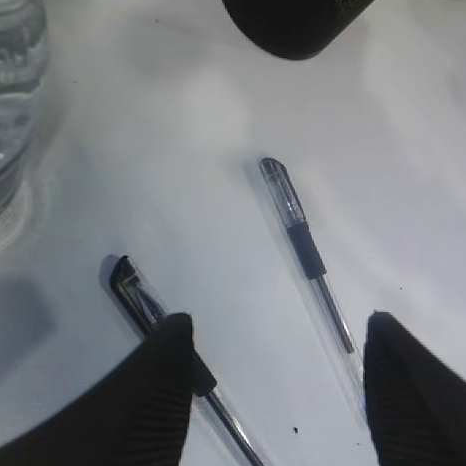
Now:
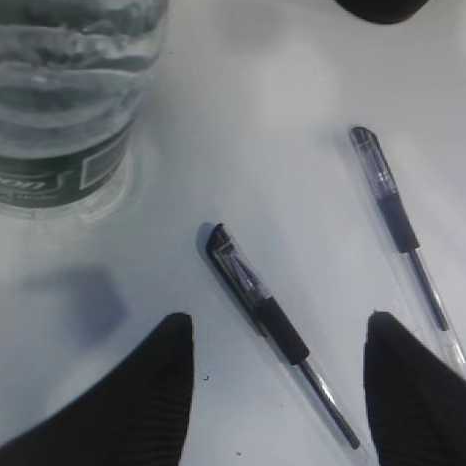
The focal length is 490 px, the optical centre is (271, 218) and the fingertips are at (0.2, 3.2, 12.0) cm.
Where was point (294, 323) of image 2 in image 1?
[201, 353]
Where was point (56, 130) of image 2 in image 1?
out of view
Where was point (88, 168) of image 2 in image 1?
out of view
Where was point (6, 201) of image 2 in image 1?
out of view
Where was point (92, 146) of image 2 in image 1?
out of view
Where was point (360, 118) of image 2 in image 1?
[268, 148]
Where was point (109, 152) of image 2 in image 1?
out of view
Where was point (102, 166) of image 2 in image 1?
out of view
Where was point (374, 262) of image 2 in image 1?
[283, 289]
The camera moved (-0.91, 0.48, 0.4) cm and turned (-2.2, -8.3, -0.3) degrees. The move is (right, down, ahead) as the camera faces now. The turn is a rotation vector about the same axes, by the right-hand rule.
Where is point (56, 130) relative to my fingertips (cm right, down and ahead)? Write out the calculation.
Same point in image 1: out of view, so can't triangulate
Depth ~ 10.7 cm
Right of the camera = (x - centre x) * depth / focal length = (56 - 271) * 10.7 / 490 = -4.7 cm
Down from the camera = (y - centre y) * depth / focal length = (130 - 218) * 10.7 / 490 = -1.9 cm
Offset = (right, down, depth) - fingertips = (-4.7, -1.9, 10.7) - (0.2, 3.2, 12.0) = (-4.9, -5.1, -1.3) cm
Between the fingers? no
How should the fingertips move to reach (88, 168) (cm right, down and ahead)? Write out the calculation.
Same point in image 1: out of view, so can't triangulate
Depth ~ 14.0 cm
Right of the camera = (x - centre x) * depth / focal length = (88 - 271) * 14.0 / 490 = -5.2 cm
Down from the camera = (y - centre y) * depth / focal length = (168 - 218) * 14.0 / 490 = -1.4 cm
Offset = (right, down, depth) - fingertips = (-5.2, -1.4, 14.0) - (0.2, 3.2, 12.0) = (-5.4, -4.6, 2.0) cm
Between the fingers? no
